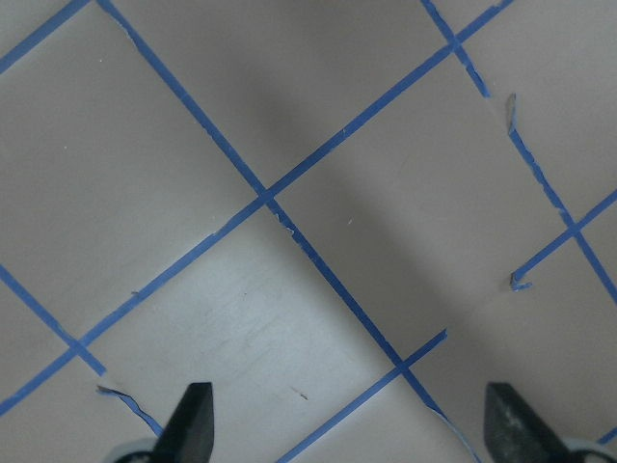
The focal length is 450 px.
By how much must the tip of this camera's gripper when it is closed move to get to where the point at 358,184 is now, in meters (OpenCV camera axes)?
(0.035, -0.106, 0.300)

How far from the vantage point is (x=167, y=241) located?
17.76 inches

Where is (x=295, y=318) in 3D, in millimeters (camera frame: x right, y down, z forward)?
(-18, 94, 478)

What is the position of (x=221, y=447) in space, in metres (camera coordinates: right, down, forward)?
(-0.102, 0.241, 0.495)

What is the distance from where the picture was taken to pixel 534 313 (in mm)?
506

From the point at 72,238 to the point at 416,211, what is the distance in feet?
1.15

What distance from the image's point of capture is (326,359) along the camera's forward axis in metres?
0.49

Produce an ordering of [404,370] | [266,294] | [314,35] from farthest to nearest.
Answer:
[404,370] → [266,294] → [314,35]

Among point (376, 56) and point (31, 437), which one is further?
point (31, 437)

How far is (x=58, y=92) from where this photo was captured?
0.42 m

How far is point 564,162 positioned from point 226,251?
37.3cm

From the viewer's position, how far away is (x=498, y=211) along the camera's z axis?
0.48m

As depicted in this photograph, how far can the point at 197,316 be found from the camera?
467mm

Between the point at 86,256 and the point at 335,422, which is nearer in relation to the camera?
the point at 86,256

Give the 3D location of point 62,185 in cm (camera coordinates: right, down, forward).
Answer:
(-24.3, -4.4, 43.2)

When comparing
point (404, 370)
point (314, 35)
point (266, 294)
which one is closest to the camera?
point (314, 35)

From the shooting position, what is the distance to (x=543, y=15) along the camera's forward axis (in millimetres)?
451

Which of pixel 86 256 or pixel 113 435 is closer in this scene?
pixel 86 256

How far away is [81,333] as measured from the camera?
45.8 centimetres

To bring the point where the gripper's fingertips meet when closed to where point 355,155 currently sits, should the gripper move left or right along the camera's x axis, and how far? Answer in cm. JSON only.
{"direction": "right", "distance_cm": 3.2}

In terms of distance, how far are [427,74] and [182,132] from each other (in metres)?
0.25

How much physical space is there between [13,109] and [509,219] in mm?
509

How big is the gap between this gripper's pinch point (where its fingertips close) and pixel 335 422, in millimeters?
377

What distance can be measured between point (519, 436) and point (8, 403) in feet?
1.71

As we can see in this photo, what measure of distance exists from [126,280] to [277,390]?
19.9cm

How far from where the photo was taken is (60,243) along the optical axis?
0.44m

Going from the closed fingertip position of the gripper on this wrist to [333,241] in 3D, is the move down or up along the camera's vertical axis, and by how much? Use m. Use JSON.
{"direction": "up", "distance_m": 0.047}
